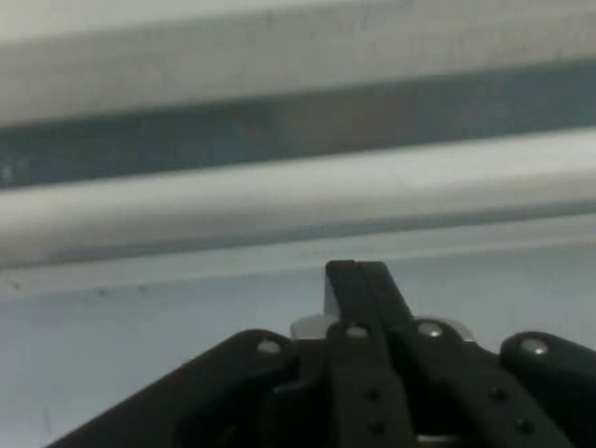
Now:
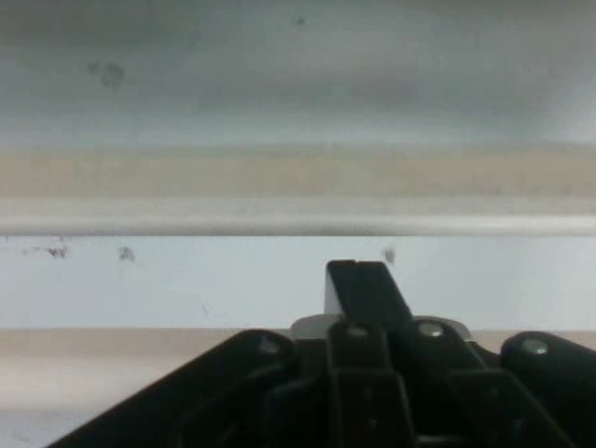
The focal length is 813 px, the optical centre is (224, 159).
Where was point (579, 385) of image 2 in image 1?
on the gripper
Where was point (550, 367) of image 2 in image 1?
on the gripper
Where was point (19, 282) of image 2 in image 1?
out of view
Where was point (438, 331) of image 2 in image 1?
on the gripper
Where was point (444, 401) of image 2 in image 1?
on the gripper
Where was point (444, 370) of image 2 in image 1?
on the gripper
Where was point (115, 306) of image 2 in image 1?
out of view
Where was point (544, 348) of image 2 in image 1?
on the gripper
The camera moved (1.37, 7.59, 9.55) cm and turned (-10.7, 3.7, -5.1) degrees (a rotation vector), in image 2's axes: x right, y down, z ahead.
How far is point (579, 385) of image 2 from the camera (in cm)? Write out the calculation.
Same point in image 1: it moves with the camera, so can't triangulate
Depth by eye ≈ 12.5 cm
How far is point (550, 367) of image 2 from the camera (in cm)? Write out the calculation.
Same point in image 1: it moves with the camera, so can't triangulate
Depth by eye ≈ 12.8 cm
